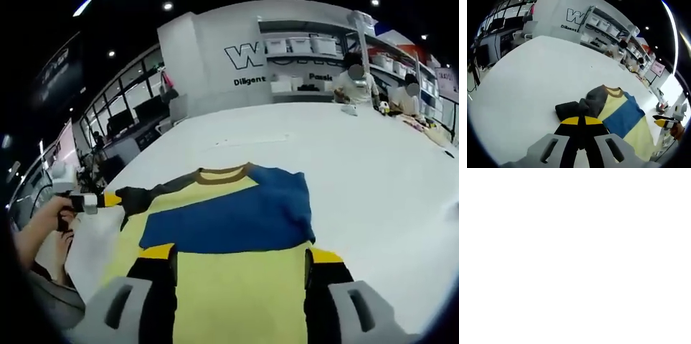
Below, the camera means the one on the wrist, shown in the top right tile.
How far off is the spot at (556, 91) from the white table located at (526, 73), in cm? approx. 12.1 cm
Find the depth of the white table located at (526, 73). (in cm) approx. 19.3 cm
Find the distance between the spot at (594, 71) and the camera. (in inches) approx. 15.5 in
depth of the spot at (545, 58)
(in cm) approx. 30.2 cm
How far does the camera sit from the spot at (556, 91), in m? approx. 0.199 m
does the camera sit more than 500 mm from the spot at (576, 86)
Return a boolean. false
